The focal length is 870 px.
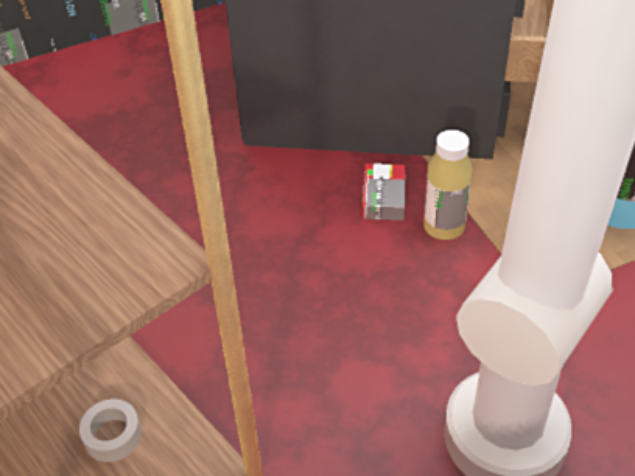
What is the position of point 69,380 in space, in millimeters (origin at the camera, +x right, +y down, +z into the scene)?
(-229, 131, 806)

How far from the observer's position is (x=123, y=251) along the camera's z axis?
1.831 ft

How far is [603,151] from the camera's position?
18.94 inches

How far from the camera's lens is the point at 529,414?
0.683 metres

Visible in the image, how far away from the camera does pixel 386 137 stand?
1000mm

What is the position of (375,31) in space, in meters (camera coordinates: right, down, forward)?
(0.061, -0.214, 0.897)

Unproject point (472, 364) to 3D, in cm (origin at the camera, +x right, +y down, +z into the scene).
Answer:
(14.3, 11.7, 81.8)

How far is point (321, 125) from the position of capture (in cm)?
99.8

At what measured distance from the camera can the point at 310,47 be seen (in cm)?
92.0

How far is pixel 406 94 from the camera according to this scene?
95.1 cm

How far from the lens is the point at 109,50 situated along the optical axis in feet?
3.881

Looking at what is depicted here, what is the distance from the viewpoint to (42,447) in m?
0.760
